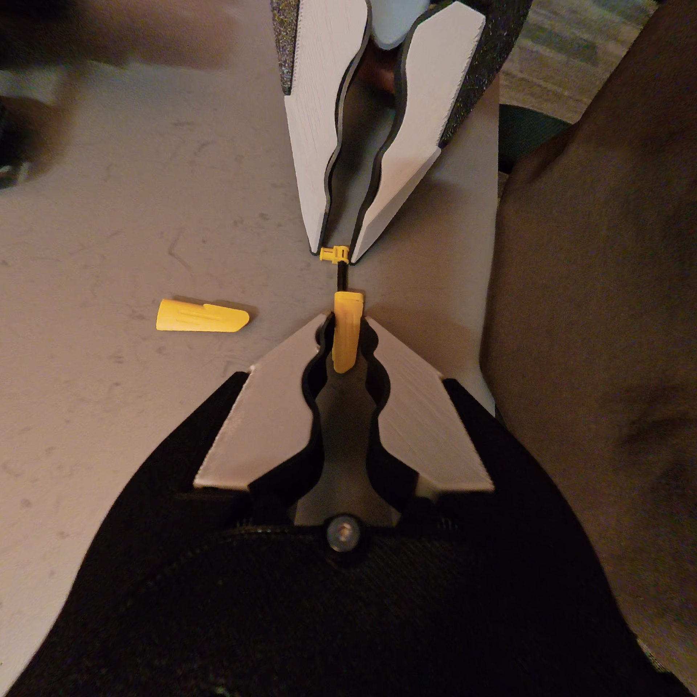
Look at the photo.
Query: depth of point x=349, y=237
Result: 17 cm.
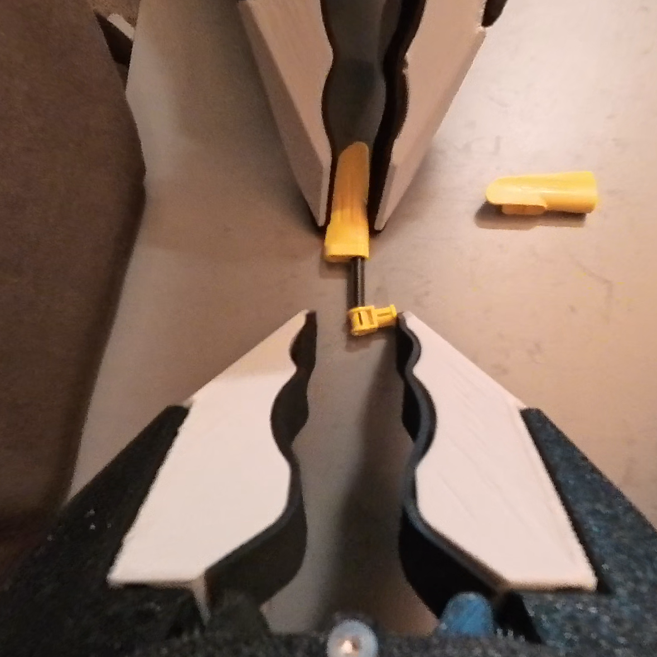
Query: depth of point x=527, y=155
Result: 17 cm.
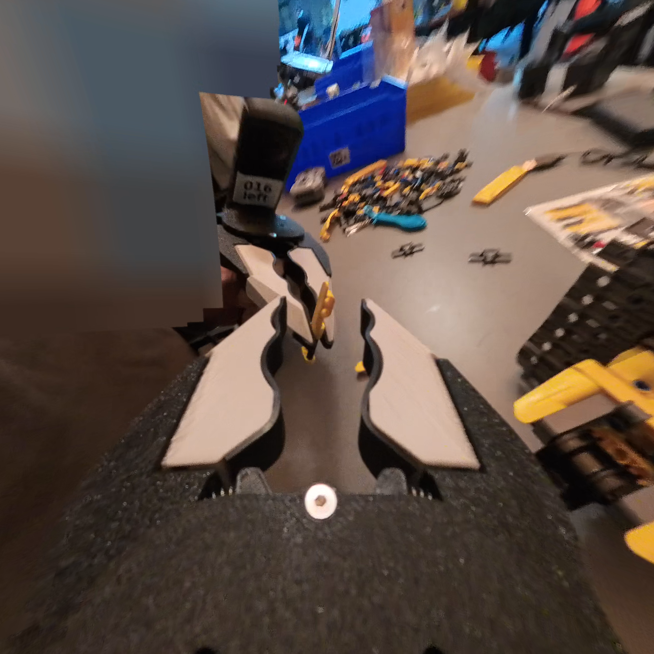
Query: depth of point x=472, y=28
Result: 117 cm.
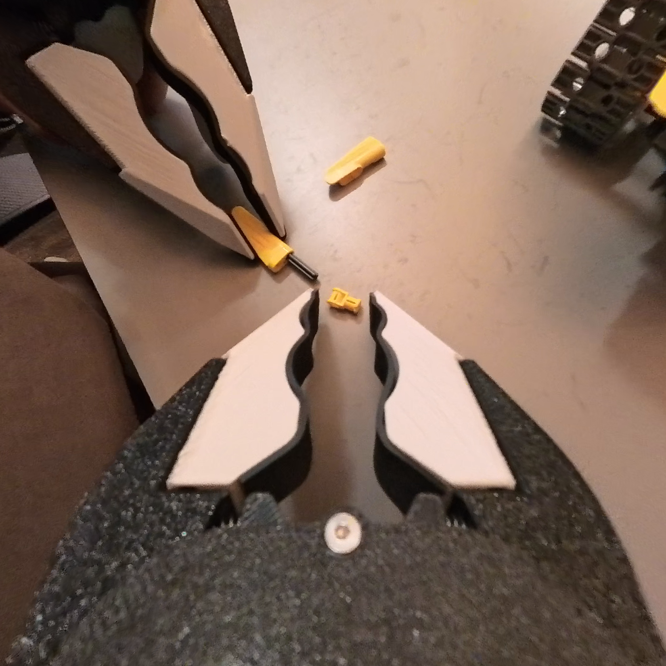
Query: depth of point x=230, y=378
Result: 9 cm.
